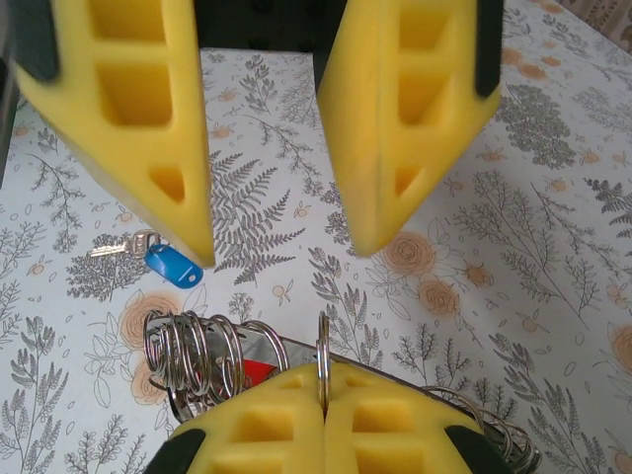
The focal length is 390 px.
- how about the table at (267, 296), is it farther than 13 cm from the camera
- yep
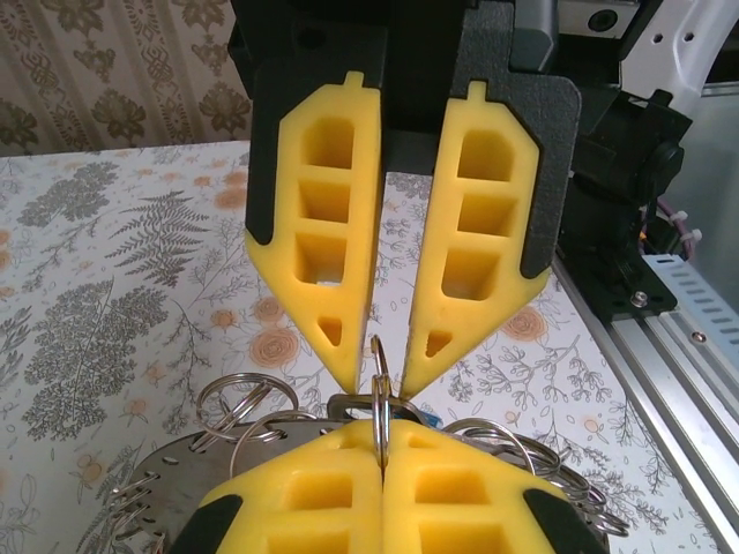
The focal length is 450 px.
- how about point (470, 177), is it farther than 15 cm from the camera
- nope
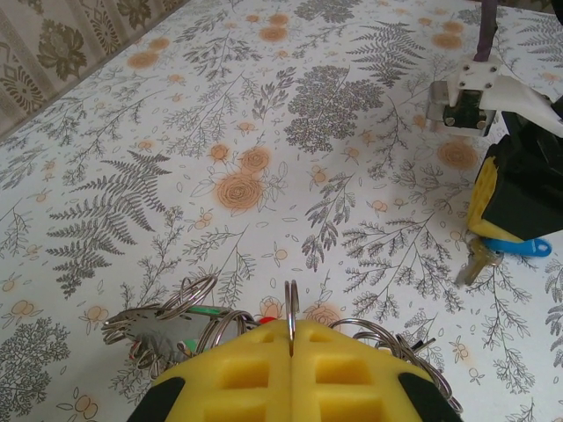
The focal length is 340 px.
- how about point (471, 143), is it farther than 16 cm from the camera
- yep
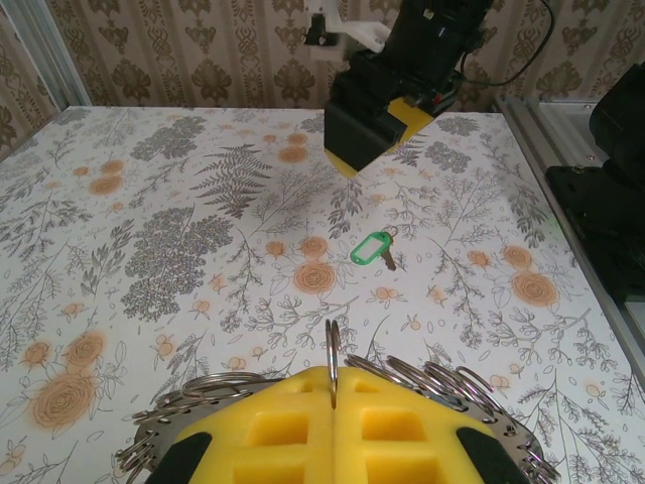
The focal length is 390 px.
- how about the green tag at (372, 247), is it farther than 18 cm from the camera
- yep
